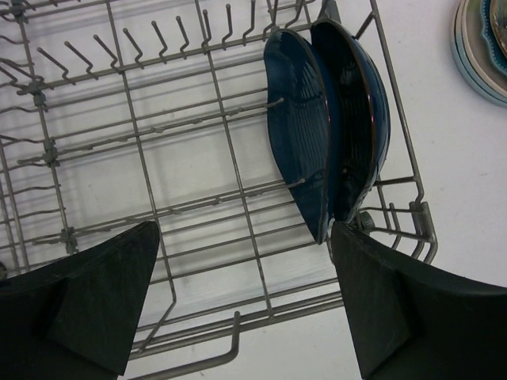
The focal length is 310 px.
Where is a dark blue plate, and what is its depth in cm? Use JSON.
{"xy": [303, 122], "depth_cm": 32.6}
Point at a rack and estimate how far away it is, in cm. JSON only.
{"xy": [48, 223], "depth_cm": 38.5}
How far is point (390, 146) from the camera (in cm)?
41.6
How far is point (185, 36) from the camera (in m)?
0.393
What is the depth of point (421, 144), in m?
0.416
